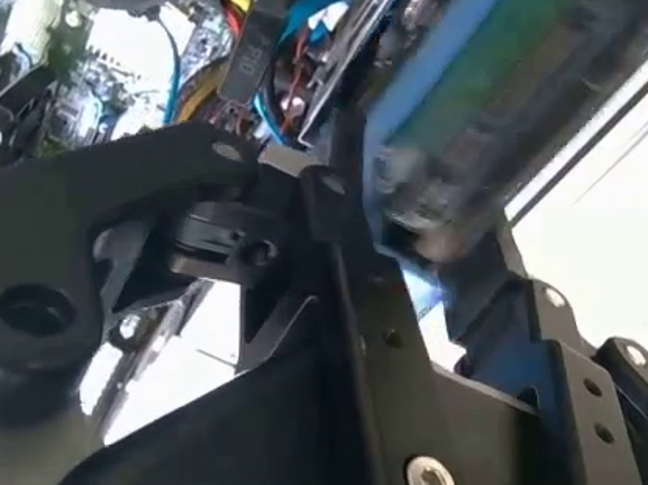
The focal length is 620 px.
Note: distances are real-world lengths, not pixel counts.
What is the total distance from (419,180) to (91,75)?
263 millimetres

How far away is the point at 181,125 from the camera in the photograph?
110 millimetres

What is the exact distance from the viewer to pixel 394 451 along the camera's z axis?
67 mm

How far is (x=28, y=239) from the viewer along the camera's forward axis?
77 millimetres

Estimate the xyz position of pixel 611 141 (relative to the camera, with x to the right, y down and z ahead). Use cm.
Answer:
(17.1, -6.0, 34.9)

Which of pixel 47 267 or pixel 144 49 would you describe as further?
pixel 144 49

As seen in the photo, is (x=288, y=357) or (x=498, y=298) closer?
(x=288, y=357)

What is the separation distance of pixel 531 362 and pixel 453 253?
0.164ft

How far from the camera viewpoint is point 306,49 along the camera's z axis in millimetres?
278

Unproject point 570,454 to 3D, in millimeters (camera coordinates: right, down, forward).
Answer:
(32, 28, 79)

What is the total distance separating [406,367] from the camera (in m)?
0.08

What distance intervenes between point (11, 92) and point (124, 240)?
25.2cm

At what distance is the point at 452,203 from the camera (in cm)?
15.3

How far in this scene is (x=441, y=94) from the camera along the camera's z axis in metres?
0.15

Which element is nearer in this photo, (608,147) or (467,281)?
(467,281)

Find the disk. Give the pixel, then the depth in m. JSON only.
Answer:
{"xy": [517, 67], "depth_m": 0.139}

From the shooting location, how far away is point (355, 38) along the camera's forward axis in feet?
0.66

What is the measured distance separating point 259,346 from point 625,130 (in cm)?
31.0
